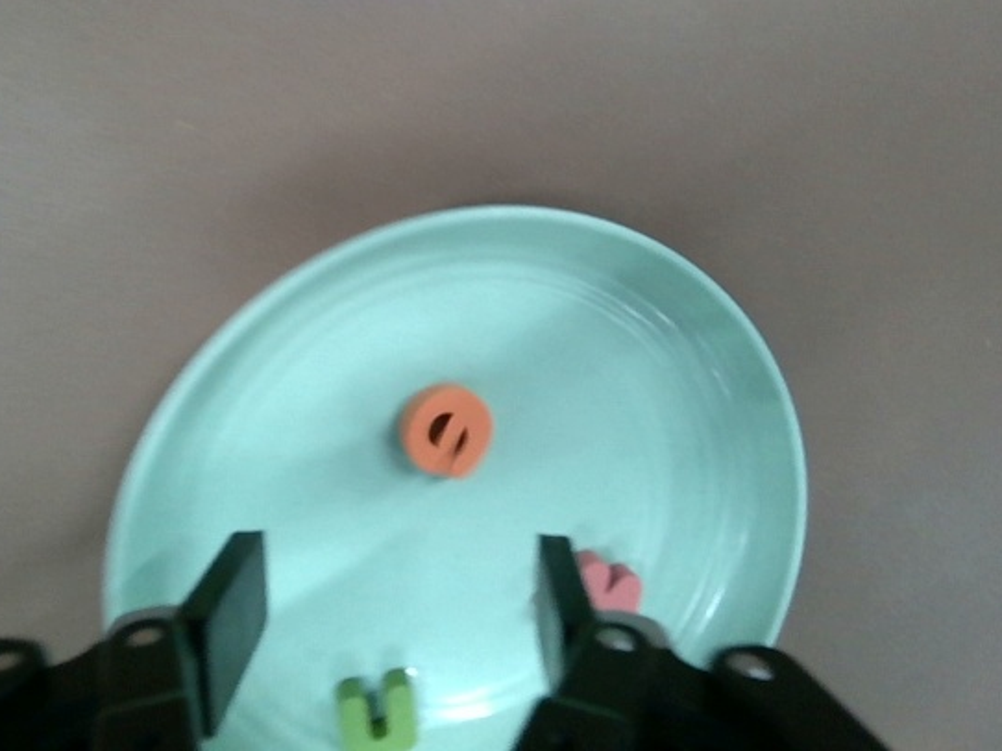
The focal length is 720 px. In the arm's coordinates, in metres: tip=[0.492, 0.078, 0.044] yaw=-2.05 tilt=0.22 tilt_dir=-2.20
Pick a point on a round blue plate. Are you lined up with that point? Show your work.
Round blue plate: pixel (646, 441)
Where the gripper would land: (380, 495)
Error right in the picture ≈ 0.083 m
Error up in the picture ≈ 0.009 m
Picture right, in the arm's axes = (cos(yaw), sin(yaw)) = (cos(-2.05), sin(-2.05)) = (-0.461, -0.887)
Picture up, in the arm's axes = (-sin(yaw), cos(yaw)) = (0.887, -0.461)
Move = error right · picture right + error up · picture up = 0.083 · (-0.461, -0.887) + 0.009 · (0.887, -0.461) = (-0.030, -0.078) m
New position = tip + move = (0.492, 0.078) + (-0.030, -0.078) = (0.462, 0.000) m
Distance to move = √((-0.030)² + (-0.078)²) = 0.084 m
Lined up (within 0.02 m)? 0.084 ≥ 0.02, so no
